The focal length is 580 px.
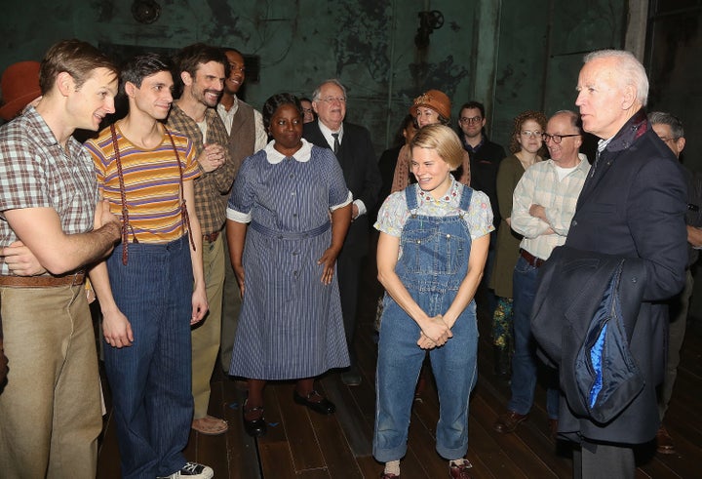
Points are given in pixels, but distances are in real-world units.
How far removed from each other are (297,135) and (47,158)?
158cm

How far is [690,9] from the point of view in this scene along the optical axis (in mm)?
5555

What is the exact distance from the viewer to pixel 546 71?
8609 millimetres

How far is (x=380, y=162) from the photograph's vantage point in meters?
5.20

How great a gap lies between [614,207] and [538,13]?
23.9 feet

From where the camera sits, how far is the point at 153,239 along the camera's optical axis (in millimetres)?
2639

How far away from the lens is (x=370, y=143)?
4.28m

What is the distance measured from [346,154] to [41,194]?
2.46 metres

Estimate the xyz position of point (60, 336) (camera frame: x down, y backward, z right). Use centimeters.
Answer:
(36, -217, -108)

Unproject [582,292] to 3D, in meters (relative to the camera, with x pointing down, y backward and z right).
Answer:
(0.19, -2.12, 0.84)

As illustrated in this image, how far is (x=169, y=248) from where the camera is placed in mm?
2678

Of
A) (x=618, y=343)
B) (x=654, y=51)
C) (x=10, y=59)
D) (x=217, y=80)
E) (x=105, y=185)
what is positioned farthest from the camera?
(x=10, y=59)

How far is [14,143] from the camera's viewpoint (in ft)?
6.39

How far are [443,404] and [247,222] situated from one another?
1540 millimetres

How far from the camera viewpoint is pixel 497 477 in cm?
312

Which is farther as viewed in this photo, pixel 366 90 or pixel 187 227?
pixel 366 90

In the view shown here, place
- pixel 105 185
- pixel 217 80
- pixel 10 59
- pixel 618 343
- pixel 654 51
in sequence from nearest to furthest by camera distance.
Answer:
pixel 618 343 → pixel 105 185 → pixel 217 80 → pixel 654 51 → pixel 10 59

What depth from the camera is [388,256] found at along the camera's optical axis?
279 centimetres

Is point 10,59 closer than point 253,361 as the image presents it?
No

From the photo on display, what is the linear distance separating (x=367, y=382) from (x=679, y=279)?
8.69 ft

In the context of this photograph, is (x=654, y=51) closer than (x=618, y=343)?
No

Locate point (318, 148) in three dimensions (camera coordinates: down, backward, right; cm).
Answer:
(-54, -350, -20)

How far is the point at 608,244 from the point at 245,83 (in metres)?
6.98
